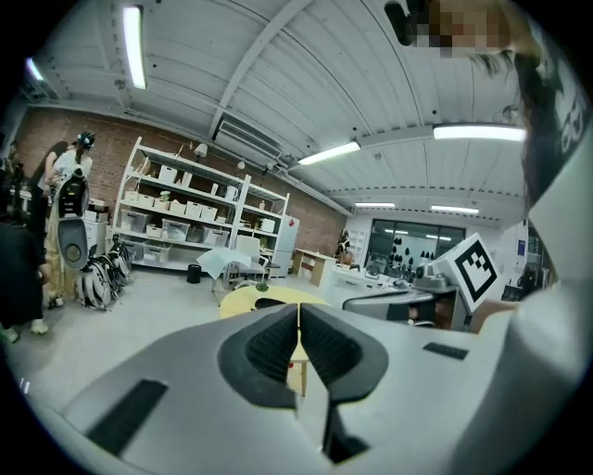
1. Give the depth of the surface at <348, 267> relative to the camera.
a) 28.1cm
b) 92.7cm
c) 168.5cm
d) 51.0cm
c
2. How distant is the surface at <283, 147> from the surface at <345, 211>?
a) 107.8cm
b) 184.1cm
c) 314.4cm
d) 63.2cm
c
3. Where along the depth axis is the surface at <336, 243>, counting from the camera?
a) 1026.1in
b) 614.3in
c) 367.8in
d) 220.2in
d
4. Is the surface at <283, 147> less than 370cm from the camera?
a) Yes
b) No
a
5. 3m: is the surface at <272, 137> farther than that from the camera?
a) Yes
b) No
b
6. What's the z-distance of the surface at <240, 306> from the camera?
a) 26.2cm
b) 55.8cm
b
